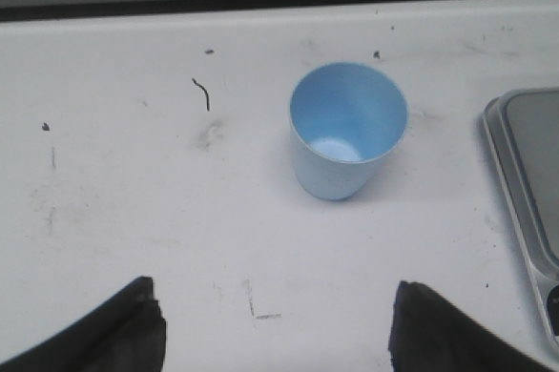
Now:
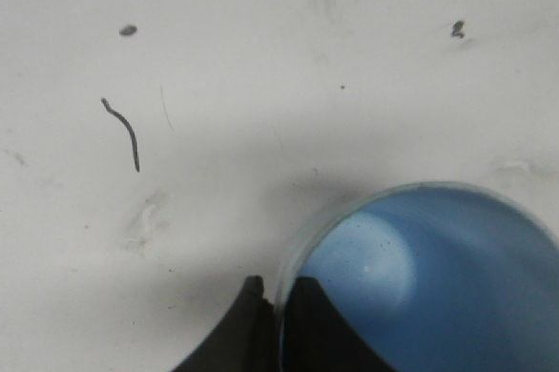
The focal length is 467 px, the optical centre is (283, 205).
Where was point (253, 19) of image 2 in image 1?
[272, 47]
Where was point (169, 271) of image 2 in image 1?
[222, 159]
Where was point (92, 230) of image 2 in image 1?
[180, 138]
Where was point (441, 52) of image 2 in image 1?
[369, 63]
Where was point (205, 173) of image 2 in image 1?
[244, 112]
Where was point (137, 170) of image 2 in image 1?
[208, 110]
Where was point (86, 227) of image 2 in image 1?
[177, 136]
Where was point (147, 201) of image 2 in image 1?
[212, 125]
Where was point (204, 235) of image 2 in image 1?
[243, 142]
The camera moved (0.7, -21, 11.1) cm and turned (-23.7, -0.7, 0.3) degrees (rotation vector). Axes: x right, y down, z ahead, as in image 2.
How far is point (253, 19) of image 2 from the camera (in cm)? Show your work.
Same point in image 1: (272, 47)
Lens distortion: small
Without the rotation = (272, 47) rotated by (23.7, 0.7, -0.3) degrees = (274, -221)
Disparity in y = -221 - 19 = -240 px
Pixels from centre = -221 - 205 = -426 px
Depth = (focal length × move down - pixels from centre × move ahead) / disparity = (467 × (-21) - (-426) × 11.1) / (-240) = (-9807 - (-4728.6)) / (-240) = -5078.4 / (-240) = 21.2 cm
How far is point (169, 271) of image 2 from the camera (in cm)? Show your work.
Same point in image 1: (222, 159)
Lens distortion: small
Without the rotation = (222, 159) rotated by (23.7, 0.7, -0.3) degrees = (219, -57)
Disparity in y = -57 - 271 = -328 px
Pixels from centre = -57 - 205 = -262 px
Depth = (focal length × move down - pixels from centre × move ahead) / disparity = (467 × (-21) - (-262) × 11.1) / (-328) = (-9807 - (-2908.2)) / (-328) = -6898.8 / (-328) = 21.0 cm
